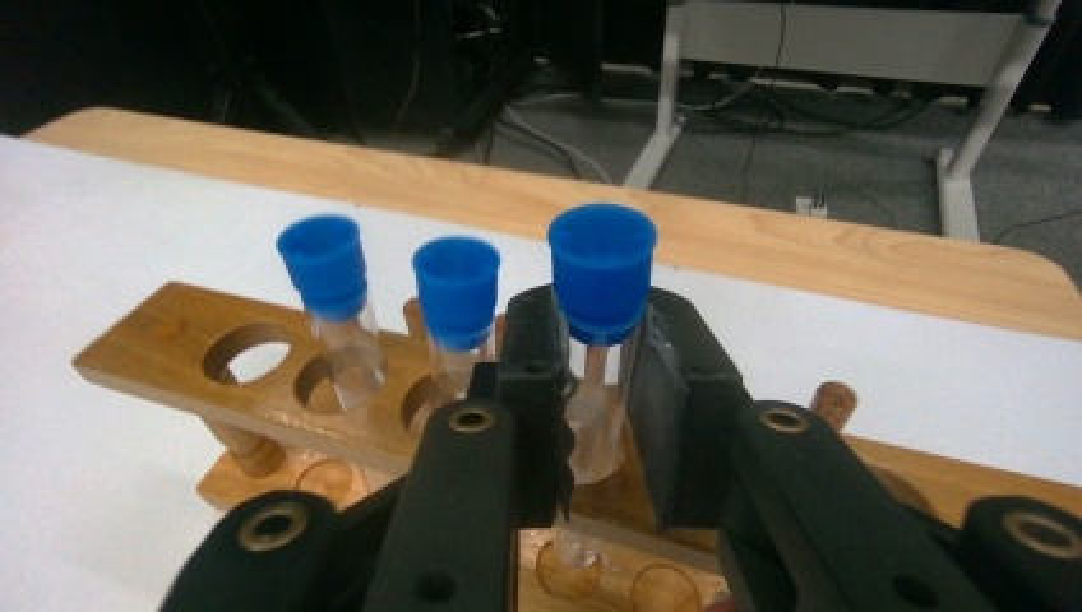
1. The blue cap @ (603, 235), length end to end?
roughly 0.019 metres
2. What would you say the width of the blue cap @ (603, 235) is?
roughly 0.012 metres
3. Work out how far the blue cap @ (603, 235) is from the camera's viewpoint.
roughly 0.070 metres
